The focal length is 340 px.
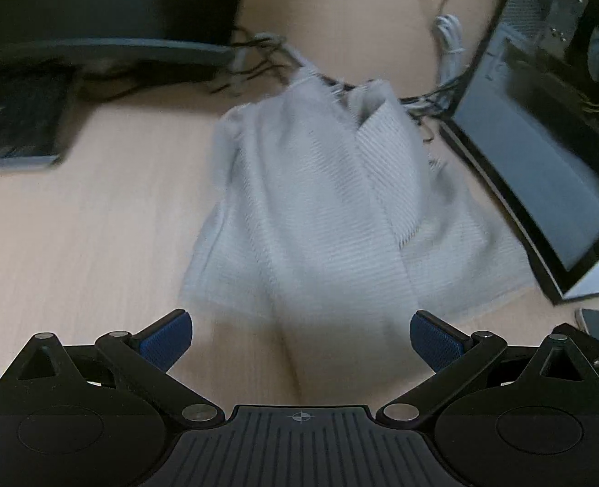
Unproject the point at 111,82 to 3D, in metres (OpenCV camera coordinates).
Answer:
(-0.268, -0.224, 0.395)

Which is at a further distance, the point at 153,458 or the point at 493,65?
the point at 493,65

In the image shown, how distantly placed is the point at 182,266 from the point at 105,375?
15.9 cm

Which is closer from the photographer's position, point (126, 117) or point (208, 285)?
point (208, 285)

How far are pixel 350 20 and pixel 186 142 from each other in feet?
1.010

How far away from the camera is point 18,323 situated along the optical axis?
0.170m

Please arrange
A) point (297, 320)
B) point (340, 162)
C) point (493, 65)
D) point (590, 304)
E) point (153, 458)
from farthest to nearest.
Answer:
point (493, 65) > point (590, 304) > point (340, 162) > point (297, 320) > point (153, 458)

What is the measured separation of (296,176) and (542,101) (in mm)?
319

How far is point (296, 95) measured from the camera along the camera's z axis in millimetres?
326

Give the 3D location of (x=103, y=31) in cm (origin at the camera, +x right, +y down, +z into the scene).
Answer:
(-17.6, -18.6, 22.6)

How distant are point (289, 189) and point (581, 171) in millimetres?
302

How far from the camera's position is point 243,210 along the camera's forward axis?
8.92 inches

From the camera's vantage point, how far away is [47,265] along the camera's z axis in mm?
207

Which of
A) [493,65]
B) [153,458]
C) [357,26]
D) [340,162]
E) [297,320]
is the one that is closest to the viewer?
[153,458]

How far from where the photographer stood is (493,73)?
0.381 metres

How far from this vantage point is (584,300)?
30.9 centimetres

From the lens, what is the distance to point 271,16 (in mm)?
416

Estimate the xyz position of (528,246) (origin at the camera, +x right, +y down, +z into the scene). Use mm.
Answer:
(269, 6, 340)

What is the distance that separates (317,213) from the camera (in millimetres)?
229

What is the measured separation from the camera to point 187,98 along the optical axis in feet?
1.360

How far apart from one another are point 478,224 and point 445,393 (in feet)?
0.889

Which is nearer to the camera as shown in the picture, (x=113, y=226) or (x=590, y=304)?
(x=113, y=226)

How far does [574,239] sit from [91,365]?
392mm
